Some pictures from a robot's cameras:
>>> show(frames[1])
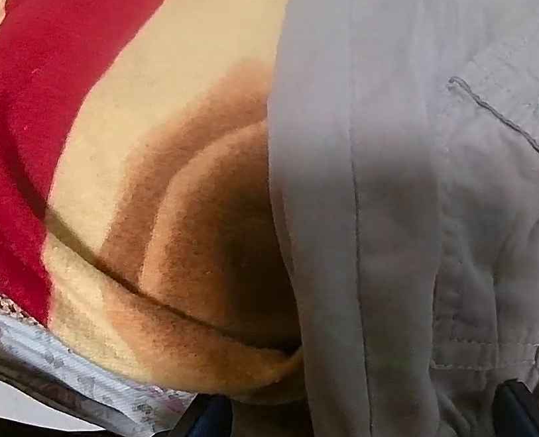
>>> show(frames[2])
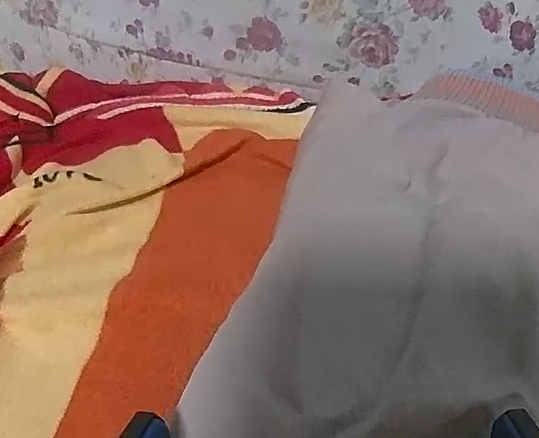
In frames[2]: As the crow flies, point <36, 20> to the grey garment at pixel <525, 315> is 410 millimeters.
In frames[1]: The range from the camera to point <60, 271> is 120 millimeters.
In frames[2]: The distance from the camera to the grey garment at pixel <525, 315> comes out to 126 millimeters.
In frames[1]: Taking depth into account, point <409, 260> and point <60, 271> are 107 millimeters apart.
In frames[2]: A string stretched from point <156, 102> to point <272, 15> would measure 101 millimeters.
